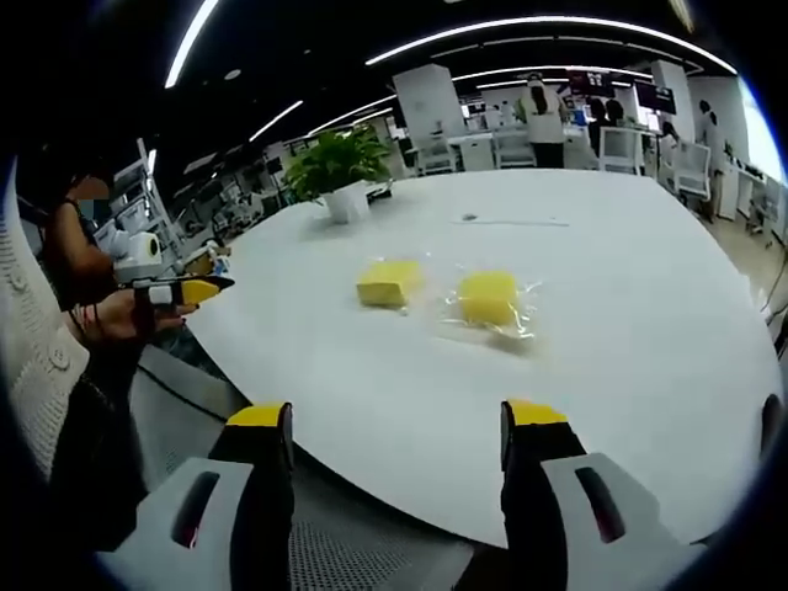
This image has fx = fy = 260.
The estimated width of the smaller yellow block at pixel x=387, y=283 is 10.6 centimeters.
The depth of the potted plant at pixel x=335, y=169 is 74.3 centimeters.
